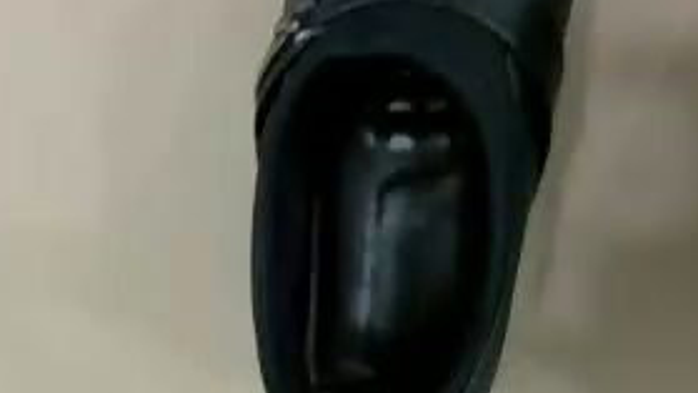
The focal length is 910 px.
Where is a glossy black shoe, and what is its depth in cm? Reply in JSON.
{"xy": [409, 73], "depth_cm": 21.6}
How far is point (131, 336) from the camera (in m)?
0.343
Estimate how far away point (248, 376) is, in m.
0.332
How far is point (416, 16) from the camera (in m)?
0.203
